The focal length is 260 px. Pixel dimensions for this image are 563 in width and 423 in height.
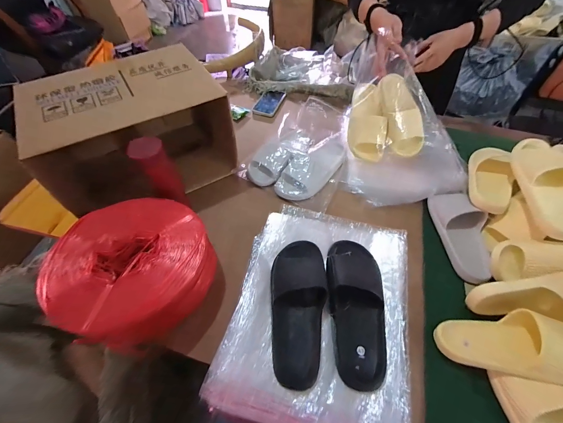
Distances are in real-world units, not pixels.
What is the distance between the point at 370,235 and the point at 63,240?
0.635 metres

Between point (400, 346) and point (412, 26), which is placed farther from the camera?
point (412, 26)

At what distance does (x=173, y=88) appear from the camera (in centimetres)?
59.0

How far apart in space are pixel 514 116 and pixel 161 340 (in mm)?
1944

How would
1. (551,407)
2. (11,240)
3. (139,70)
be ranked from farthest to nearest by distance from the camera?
(11,240) > (139,70) > (551,407)

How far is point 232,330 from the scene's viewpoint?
49.7cm

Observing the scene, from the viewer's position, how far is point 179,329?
1.679ft

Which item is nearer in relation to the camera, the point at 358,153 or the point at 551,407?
the point at 551,407

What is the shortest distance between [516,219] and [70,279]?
93.3cm

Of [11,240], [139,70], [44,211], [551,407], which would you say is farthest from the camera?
[11,240]

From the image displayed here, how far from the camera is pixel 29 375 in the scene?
67.5 cm

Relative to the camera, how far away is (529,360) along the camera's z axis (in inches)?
17.24

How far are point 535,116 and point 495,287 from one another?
131.3 centimetres

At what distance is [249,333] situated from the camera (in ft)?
1.613

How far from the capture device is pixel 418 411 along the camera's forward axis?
17.90 inches

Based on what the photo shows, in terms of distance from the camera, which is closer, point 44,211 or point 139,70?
point 139,70

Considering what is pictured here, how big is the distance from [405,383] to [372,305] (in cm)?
13.4

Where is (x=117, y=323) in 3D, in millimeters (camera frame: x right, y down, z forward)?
(-261, 179, 416)

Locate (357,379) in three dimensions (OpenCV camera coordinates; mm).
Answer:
(132, 289, 446)

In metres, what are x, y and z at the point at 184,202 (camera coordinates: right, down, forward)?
(-0.264, -0.026, 0.716)

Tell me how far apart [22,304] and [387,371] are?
0.983 meters

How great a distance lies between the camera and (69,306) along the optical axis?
437 mm

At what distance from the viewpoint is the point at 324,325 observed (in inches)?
19.97
